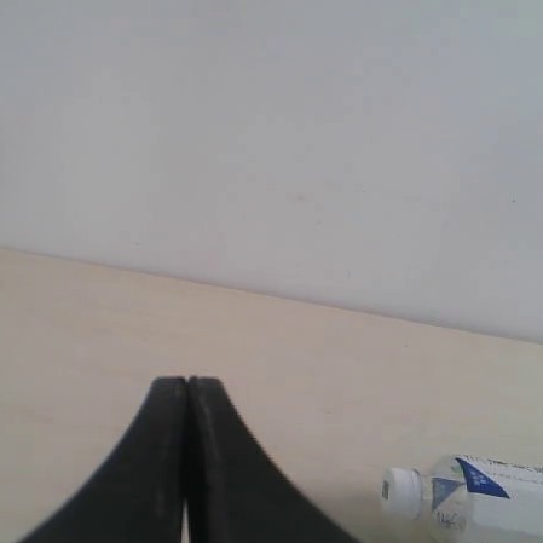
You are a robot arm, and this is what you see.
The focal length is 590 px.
Operator: TCP to the bottle, side/vertical/depth components?
Robot: 0.182 m right, 0.198 m down, 0.192 m forward
